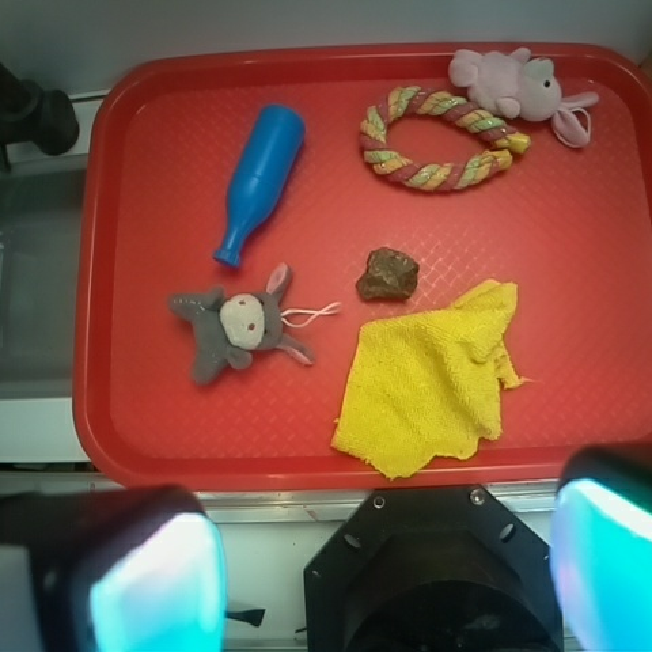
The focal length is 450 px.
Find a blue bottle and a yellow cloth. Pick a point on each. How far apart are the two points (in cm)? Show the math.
Blue bottle: at (260, 182), depth ≈ 26.5 cm
Yellow cloth: at (428, 378), depth ≈ 26.7 cm
Offset in the image plane ≈ 15.4 cm
Depth offset = 26.7 - 26.5 = 0.2 cm
Straight-line distance = √(offset in the image plane² + depth offset²) = √(15.4² + 0.2²) = 15.4 cm
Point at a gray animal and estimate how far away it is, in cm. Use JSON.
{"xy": [241, 328], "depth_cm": 24.9}
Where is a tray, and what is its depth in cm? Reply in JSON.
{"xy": [617, 246], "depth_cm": 28.9}
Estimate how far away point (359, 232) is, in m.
0.289
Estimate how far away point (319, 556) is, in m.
0.262
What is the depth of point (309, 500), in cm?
27.2
